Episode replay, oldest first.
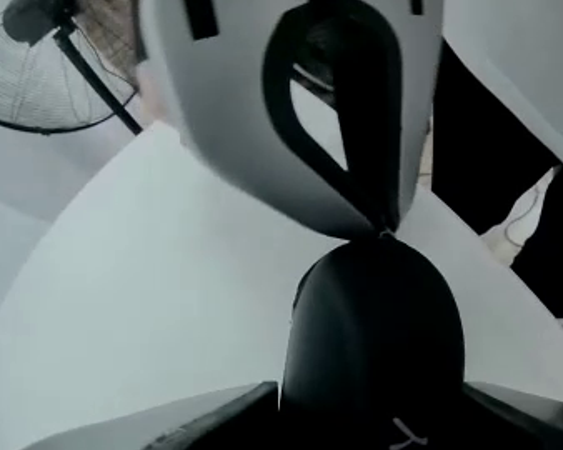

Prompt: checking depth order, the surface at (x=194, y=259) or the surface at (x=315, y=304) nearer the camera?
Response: The surface at (x=315, y=304), I think.

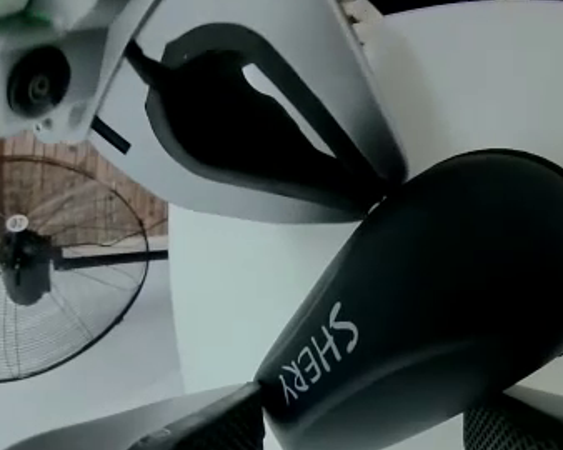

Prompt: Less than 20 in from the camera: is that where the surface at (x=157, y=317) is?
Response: No.

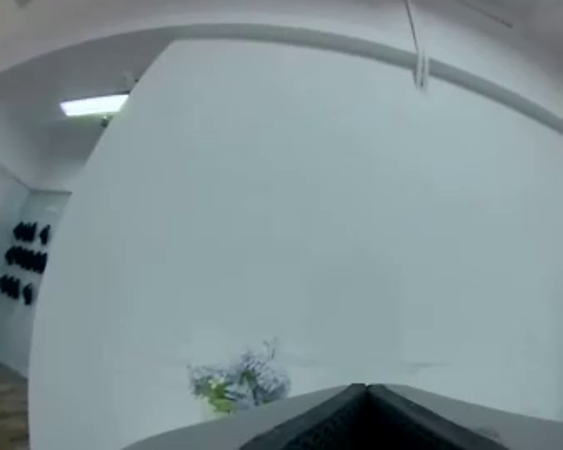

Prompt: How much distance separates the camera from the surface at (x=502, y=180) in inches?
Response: Roughly 25 in from the viewpoint.

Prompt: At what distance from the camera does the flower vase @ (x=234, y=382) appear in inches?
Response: About 13 in.

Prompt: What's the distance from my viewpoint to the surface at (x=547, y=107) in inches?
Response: Roughly 29 in.

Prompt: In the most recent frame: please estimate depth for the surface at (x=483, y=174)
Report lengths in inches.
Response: 25 in from the camera.

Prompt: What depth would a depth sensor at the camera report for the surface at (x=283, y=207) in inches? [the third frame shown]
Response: Roughly 25 in from the viewpoint.

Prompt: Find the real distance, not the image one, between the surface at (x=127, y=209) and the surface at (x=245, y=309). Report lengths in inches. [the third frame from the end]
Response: Roughly 7 in in a straight line.

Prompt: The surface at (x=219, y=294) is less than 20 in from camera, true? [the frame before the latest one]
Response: Yes.

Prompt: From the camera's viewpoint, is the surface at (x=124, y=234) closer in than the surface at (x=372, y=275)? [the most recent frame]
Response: No.

